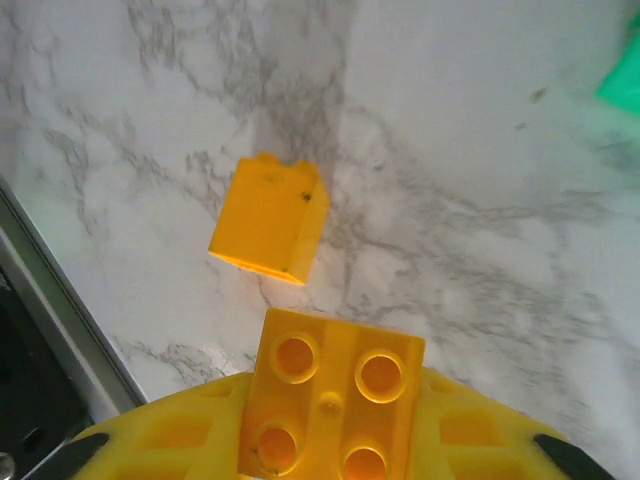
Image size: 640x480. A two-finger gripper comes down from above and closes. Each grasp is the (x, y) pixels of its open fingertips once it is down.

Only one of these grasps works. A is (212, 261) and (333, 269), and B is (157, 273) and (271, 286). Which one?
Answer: A

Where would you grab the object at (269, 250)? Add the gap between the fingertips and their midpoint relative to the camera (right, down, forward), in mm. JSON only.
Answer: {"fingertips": [[202, 202], [371, 241]], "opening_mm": 75, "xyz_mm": [-15, -9, 164]}

